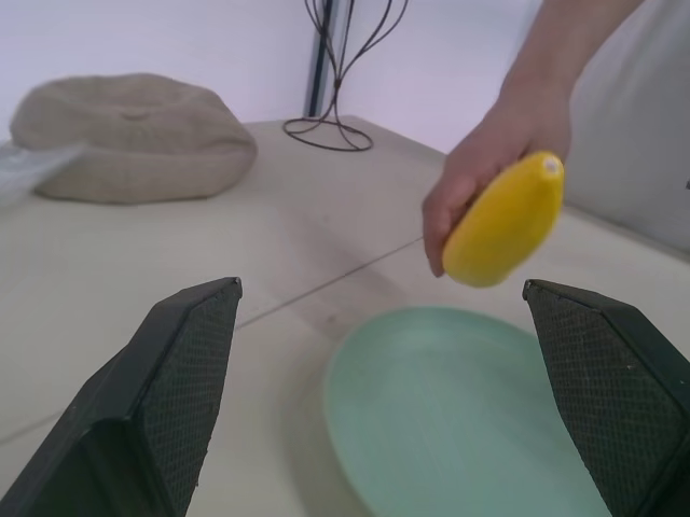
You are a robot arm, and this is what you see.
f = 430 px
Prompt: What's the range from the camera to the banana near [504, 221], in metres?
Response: Its depth is about 0.209m.

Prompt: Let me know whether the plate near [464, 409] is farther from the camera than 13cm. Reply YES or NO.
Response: YES

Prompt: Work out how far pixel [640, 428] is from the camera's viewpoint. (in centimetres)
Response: 6.4cm or so.

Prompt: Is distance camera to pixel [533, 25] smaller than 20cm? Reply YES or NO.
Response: NO

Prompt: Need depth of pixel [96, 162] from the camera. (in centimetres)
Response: It's about 41.3cm away.

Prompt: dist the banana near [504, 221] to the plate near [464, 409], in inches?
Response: Around 4.9in.

